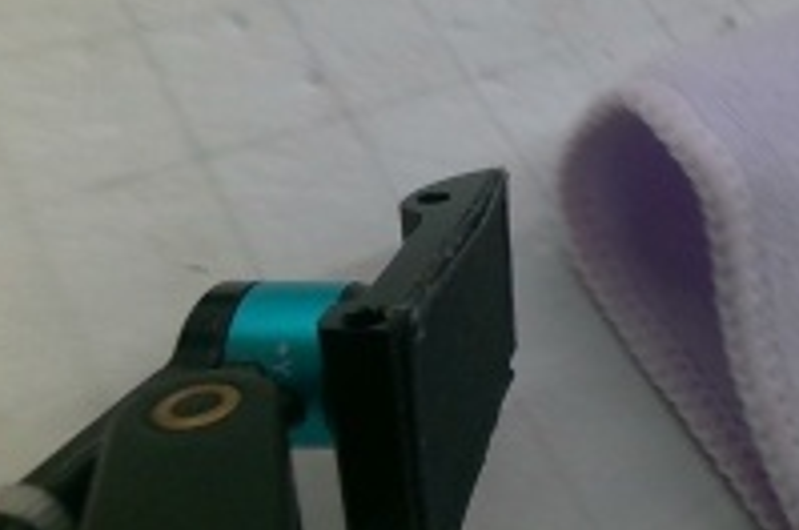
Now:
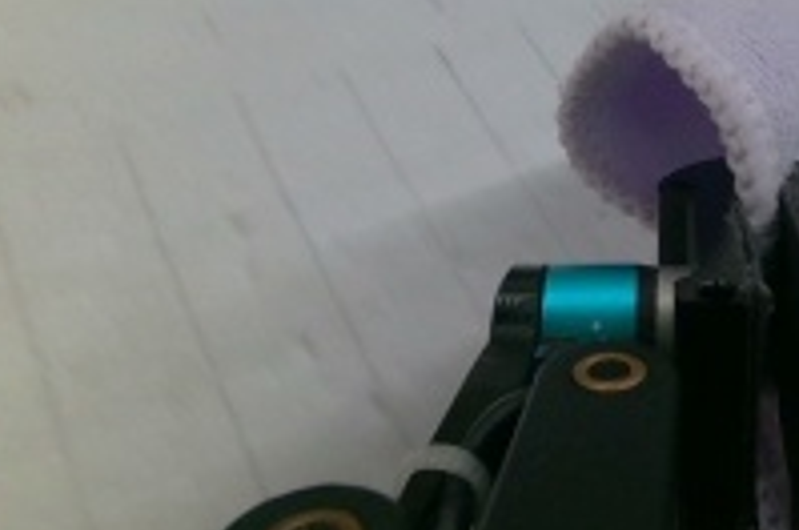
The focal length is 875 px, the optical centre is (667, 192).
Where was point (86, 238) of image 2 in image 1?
out of view
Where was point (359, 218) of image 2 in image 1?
out of view
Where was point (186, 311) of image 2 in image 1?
out of view
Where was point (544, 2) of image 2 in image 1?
out of view
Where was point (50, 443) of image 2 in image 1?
out of view
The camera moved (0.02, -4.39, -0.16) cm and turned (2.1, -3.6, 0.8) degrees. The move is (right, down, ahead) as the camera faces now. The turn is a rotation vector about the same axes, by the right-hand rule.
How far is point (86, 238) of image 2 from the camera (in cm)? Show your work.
Match in image 1: out of view, so can't triangulate
Depth by eye ≈ 13.5 cm
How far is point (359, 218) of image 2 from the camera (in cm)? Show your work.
Match in image 1: out of view, so can't triangulate
Depth by eye ≈ 15.1 cm
